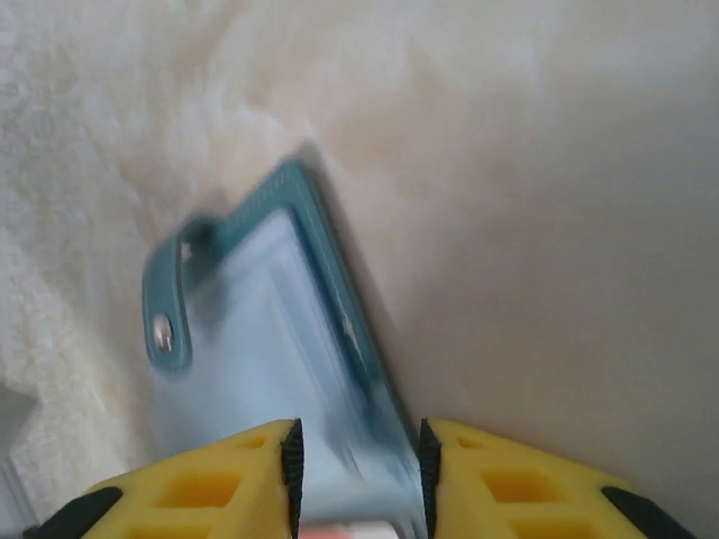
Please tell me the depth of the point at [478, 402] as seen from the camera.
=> approx. 89 millimetres
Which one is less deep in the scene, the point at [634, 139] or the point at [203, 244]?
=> the point at [634, 139]
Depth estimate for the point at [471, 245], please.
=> approx. 86 millimetres
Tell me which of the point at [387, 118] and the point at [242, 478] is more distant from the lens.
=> the point at [387, 118]
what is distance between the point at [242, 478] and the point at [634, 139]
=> approx. 79 millimetres
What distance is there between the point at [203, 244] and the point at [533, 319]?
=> approx. 109 millimetres
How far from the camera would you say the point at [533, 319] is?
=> approx. 80 millimetres
